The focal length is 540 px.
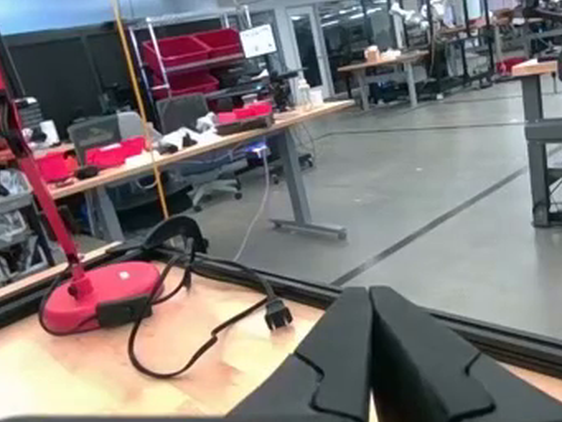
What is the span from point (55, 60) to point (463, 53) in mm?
3762

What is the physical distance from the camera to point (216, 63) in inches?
162.27

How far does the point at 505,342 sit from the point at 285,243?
2.627 meters

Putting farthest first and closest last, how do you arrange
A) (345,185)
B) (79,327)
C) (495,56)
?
(495,56) → (345,185) → (79,327)

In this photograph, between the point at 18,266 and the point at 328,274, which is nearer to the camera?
the point at 18,266

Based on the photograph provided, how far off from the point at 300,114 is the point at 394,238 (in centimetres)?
79.6

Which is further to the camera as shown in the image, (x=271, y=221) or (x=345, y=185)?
(x=345, y=185)

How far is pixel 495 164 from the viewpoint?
3.516m

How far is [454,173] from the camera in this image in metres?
3.522

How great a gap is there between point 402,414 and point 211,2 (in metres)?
5.355

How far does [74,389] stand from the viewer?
19.31 inches

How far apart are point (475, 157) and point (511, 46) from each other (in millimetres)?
2176

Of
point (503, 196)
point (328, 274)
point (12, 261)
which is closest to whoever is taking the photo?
point (12, 261)

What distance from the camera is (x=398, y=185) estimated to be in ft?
11.643

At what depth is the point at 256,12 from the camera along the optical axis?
4989 millimetres

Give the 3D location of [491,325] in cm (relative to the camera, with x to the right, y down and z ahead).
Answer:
(17.0, 9.2, 41.8)

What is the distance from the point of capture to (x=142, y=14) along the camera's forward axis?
4.836 m

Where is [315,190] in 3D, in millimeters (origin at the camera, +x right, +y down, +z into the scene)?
(257, -149, 3851)

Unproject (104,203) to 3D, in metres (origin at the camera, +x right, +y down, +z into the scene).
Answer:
(-0.802, -0.034, 2.490)

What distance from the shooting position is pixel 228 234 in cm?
334.4

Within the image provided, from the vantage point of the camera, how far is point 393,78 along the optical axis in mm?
5484

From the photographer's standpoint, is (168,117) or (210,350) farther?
(168,117)

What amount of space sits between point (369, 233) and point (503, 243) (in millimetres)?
727
